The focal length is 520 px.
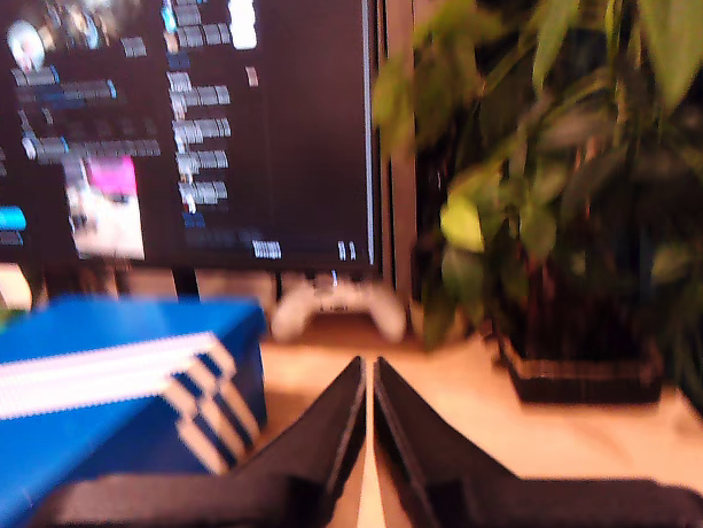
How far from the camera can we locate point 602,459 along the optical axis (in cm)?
39.5

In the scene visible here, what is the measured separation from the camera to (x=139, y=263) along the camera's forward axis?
1.787ft

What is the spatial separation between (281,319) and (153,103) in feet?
0.877

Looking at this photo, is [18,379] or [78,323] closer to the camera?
[18,379]

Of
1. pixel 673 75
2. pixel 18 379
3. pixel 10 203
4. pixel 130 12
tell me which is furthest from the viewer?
pixel 10 203

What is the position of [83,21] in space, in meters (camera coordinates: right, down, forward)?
(-0.253, -0.229, 0.496)

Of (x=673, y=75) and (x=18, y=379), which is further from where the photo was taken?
(x=18, y=379)

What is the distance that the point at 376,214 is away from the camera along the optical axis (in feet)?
1.532

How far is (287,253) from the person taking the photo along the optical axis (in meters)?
0.497

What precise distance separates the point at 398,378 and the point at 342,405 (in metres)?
0.019

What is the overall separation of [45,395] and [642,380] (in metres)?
0.442

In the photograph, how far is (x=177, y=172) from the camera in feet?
1.664

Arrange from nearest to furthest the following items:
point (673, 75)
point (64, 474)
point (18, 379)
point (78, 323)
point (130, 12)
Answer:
1. point (673, 75)
2. point (64, 474)
3. point (18, 379)
4. point (78, 323)
5. point (130, 12)

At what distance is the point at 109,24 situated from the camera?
19.28 inches

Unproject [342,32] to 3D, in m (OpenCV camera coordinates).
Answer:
(-0.008, -0.194, 0.436)

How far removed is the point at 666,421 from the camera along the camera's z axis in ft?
1.419

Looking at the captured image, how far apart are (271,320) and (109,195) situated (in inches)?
8.66

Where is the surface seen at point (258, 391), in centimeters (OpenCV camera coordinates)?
(-7.9, 10.9, 44.5)

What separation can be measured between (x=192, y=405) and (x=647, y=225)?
36.0 centimetres

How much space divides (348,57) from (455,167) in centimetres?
17.7

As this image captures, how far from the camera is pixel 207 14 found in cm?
46.3

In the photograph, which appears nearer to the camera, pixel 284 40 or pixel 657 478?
pixel 657 478

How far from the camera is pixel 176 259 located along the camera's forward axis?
0.532m
